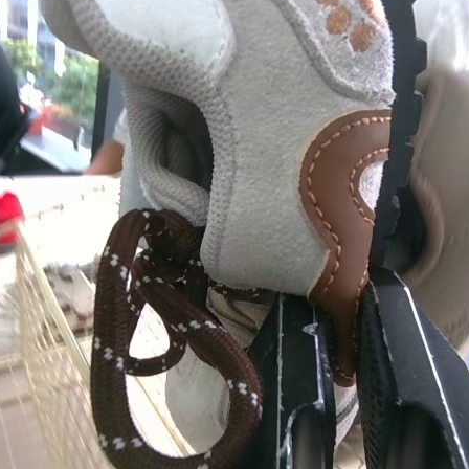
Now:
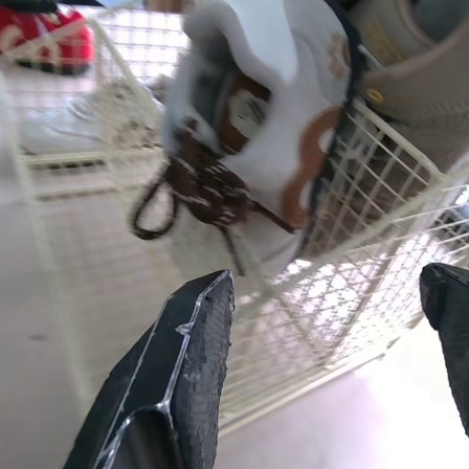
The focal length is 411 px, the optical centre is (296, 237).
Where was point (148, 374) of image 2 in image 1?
on the gripper
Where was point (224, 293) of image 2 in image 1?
on the gripper
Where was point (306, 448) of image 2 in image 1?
out of view
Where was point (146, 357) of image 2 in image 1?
on the gripper
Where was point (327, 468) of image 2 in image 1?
out of view
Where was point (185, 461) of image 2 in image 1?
on the gripper
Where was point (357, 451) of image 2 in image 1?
out of view
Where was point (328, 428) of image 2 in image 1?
out of view
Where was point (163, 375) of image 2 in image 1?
on the gripper
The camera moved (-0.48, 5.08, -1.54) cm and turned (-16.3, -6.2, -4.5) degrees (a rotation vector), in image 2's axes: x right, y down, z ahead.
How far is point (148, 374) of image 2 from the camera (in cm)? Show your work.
Same point in image 1: it moves with the camera, so can't triangulate
Depth by eye ≈ 6.2 cm
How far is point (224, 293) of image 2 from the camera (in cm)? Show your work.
Same point in image 1: it moves with the camera, so can't triangulate
Depth by eye ≈ 9.6 cm
